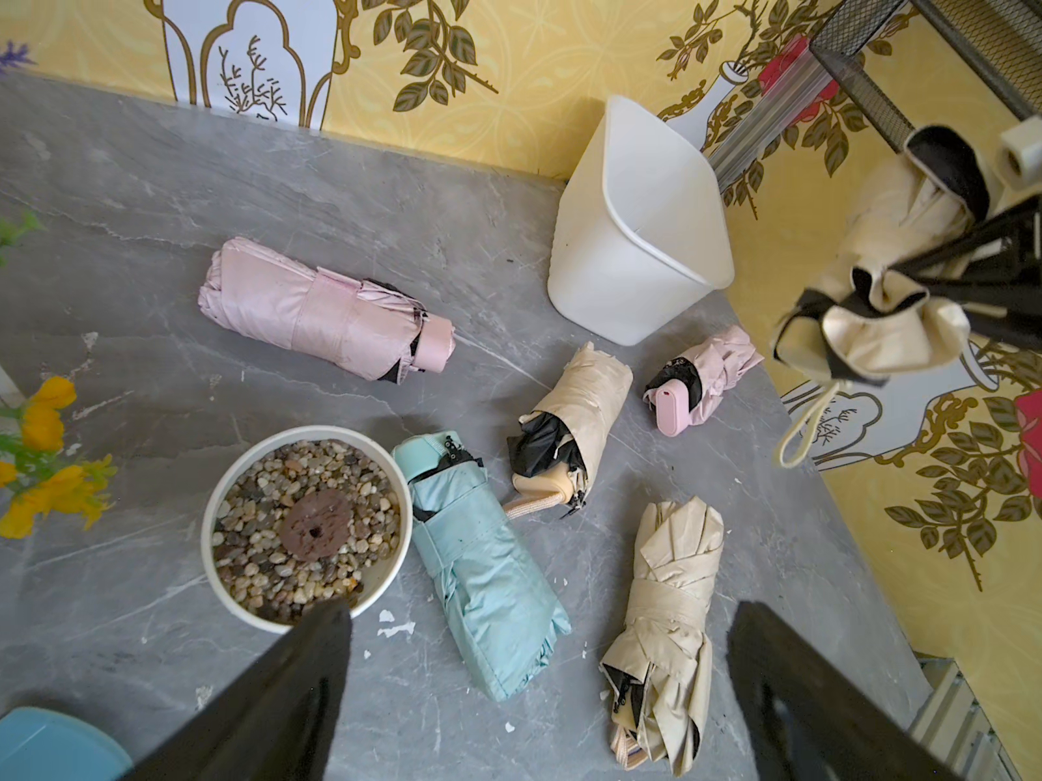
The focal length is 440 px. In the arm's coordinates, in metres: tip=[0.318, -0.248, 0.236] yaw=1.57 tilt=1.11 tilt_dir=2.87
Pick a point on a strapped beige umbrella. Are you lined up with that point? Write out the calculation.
Strapped beige umbrella: pixel (659, 660)
Going straight down, the gripper lands at: (353, 658)
Error right in the picture ~ 0.201 m
Error up in the picture ~ 0.000 m
Picture right, in the arm's axes = (cos(yaw), sin(yaw)) = (cos(1.57), sin(1.57)) = (0.001, 1.000)
Picture up, in the arm's axes = (-sin(yaw), cos(yaw)) = (-1.000, 0.001)
Move = error right * picture right + error up * picture up = 0.201 * (0.001, 1.000) + 0.000 * (-1.000, 0.001) = (0.000, 0.201) m
Goal = tip + move = (0.318, -0.248) + (0.000, 0.201) = (0.318, -0.047) m
Length of the move = sqrt(0.000**2 + 0.201**2) = 0.201 m
Lined up (within 0.02 m)? 0.201 >= 0.02, so no
